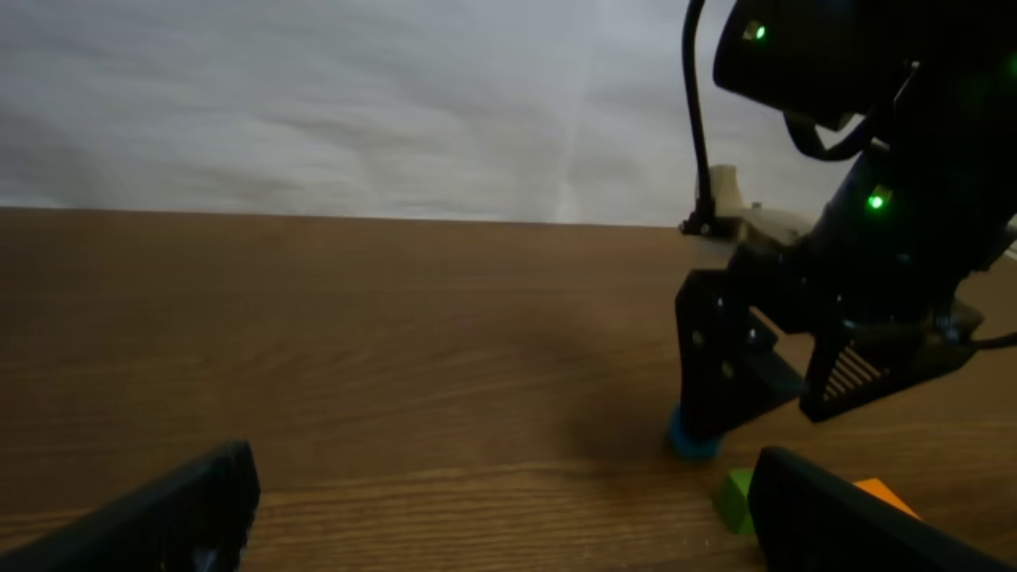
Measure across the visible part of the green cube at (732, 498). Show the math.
Physical span ≈ 3.5 cm
Opposite edges: (732, 471), (734, 533)
Apparent span = sqrt((734 - 732)^2 + (533 - 471)^2) = 62 px
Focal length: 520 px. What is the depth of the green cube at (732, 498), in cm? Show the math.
Distance = focal length * physical span / apparent span = 520 * 3.5 / 62 = 29.4 cm
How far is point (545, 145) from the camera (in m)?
0.628
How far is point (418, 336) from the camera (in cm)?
43.1
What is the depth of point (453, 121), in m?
0.591
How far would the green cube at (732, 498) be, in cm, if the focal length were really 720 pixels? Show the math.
Distance = focal length * physical span / apparent span = 720 * 3.5 / 62 = 40.6 cm
